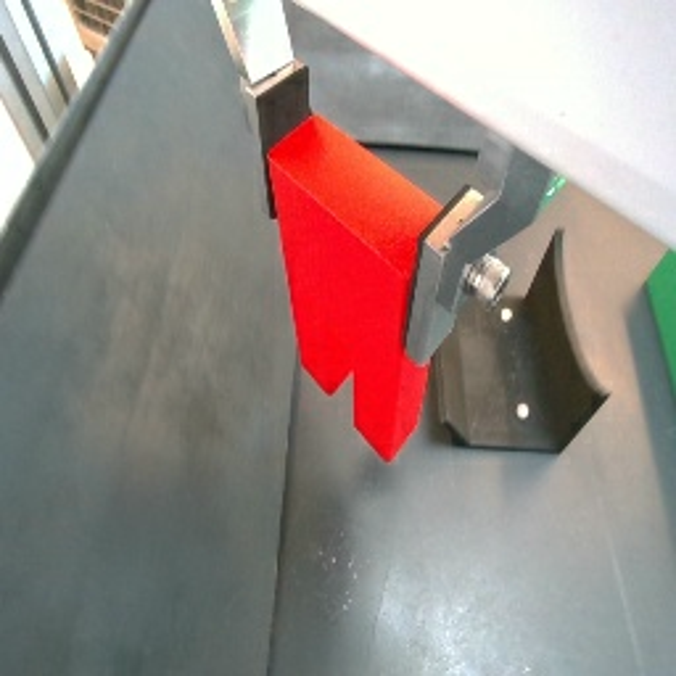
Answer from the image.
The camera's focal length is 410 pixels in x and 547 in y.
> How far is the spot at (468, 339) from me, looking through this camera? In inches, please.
14.9 in, roughly.
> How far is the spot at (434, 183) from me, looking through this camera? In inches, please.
18.9 in, roughly.
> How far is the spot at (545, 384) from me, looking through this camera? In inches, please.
13.8 in, roughly.
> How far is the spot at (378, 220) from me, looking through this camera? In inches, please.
5.1 in, roughly.
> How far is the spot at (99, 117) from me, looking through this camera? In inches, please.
11.6 in, roughly.
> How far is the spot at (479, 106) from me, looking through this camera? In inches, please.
2.9 in, roughly.
